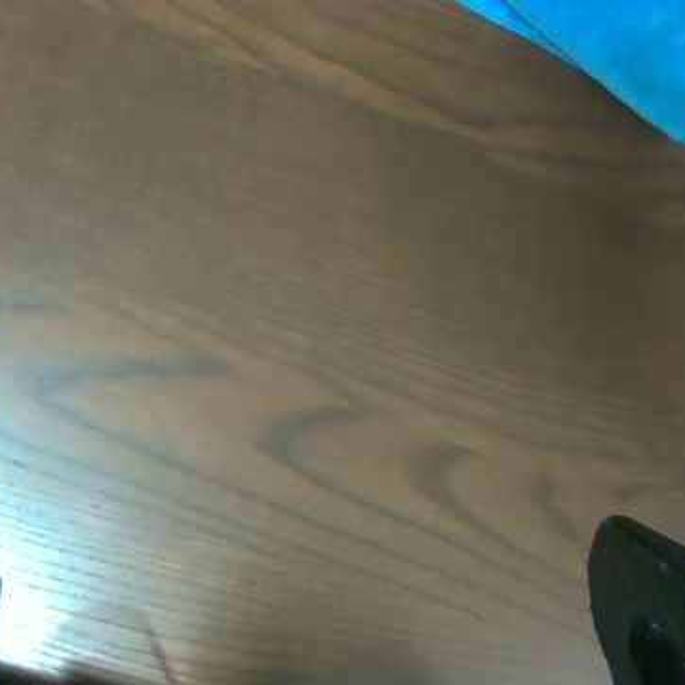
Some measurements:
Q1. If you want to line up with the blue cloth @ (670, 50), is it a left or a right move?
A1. right

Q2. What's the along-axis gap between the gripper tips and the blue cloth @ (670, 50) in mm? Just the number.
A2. 333

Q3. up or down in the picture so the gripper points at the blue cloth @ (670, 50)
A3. up

